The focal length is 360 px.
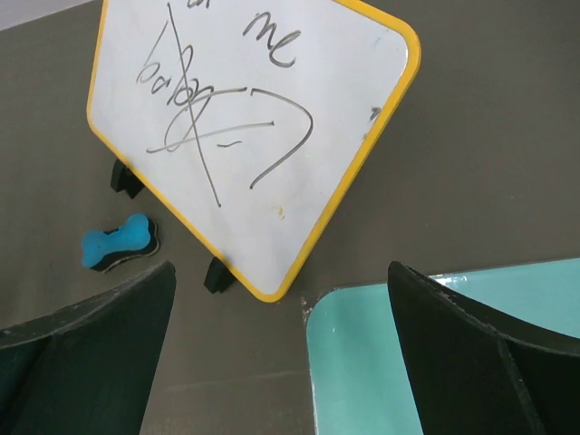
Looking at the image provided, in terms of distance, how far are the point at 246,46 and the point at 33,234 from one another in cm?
31.3

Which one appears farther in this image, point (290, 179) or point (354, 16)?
point (290, 179)

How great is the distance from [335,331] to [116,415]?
20.9cm

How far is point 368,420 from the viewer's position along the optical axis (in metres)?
0.260

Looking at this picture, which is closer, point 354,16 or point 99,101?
point 354,16

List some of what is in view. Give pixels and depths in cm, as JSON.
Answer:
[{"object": "teal mat", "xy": [361, 353], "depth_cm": 27.6}]

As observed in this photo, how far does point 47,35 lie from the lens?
50.0 cm

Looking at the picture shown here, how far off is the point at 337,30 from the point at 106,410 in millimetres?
216

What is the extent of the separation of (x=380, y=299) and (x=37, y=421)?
9.84 inches

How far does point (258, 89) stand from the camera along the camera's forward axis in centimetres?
25.0

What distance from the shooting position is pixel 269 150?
0.253 meters

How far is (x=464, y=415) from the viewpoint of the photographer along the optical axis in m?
0.083

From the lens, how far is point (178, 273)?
1.087 feet

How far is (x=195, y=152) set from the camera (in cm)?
29.8

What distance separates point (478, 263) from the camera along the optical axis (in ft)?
0.921

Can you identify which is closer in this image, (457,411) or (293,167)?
(457,411)

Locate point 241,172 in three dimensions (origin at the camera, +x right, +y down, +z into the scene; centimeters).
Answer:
(-3.7, -3.7, 27.2)

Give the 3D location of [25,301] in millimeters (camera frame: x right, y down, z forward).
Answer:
(-267, 82, 355)
